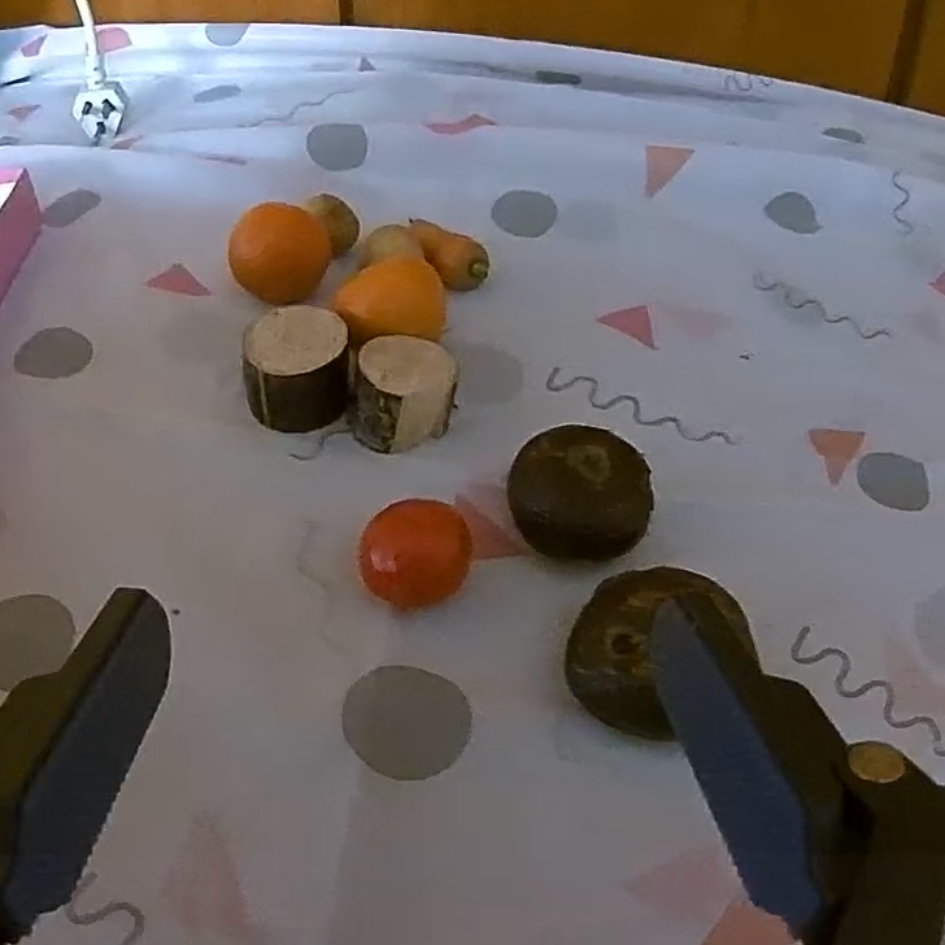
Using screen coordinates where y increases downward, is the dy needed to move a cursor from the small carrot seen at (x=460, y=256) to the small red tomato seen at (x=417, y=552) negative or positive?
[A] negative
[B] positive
B
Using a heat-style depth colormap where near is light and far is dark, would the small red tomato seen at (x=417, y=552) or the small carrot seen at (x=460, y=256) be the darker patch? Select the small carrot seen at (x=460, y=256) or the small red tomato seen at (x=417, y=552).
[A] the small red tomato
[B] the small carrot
B
